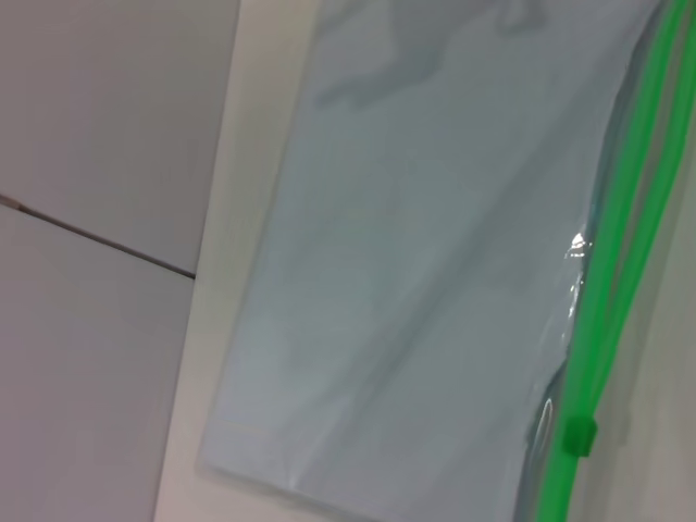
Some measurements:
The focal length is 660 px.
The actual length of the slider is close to 1.6 centimeters.
